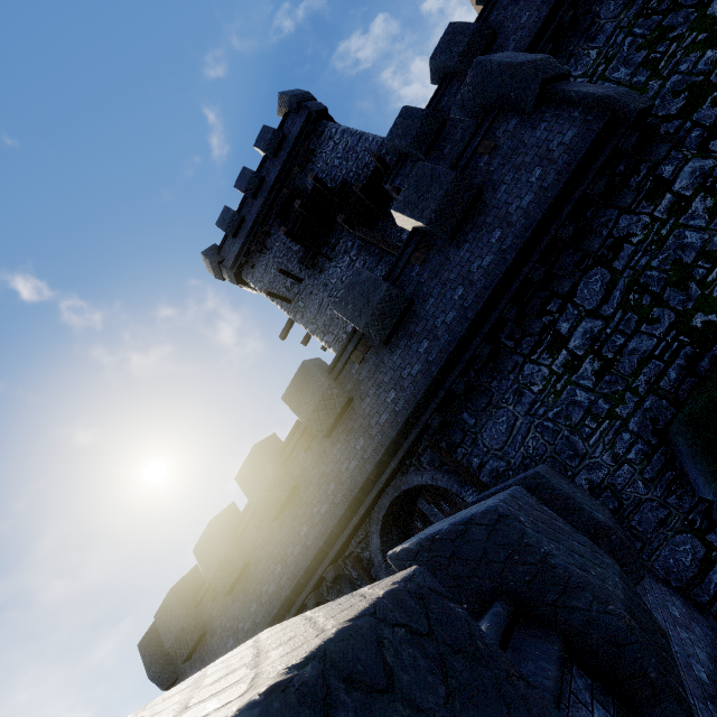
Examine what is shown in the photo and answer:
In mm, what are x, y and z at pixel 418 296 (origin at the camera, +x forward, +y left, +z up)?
(9039, -1511, 1568)

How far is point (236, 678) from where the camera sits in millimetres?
1345

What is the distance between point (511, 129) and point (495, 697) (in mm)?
10108

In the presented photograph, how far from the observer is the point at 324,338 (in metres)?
17.1

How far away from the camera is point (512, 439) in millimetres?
7812

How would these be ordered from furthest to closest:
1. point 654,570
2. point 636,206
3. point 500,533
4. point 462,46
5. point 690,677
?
point 462,46, point 636,206, point 654,570, point 690,677, point 500,533

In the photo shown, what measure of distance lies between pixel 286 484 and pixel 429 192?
28.0ft

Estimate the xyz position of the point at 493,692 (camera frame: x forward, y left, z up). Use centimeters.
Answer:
(143, -54, -134)

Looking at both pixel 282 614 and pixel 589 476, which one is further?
pixel 282 614

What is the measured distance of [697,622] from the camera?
5.16 meters

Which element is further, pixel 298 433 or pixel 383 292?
pixel 298 433

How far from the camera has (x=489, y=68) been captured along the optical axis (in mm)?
8344

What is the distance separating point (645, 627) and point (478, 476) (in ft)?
16.7

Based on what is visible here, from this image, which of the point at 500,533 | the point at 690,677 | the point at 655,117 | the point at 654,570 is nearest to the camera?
the point at 500,533

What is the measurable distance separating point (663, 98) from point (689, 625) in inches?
480

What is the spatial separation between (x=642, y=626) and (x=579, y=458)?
4.65 metres

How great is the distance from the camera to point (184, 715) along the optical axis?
118cm

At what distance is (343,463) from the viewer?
950cm

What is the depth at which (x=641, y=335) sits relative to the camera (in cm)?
686

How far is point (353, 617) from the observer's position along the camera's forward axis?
143cm

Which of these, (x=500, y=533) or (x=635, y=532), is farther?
(x=635, y=532)

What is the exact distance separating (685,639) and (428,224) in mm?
8223

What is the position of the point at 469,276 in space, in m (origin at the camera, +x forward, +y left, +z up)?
(8.38, -2.61, 1.93)
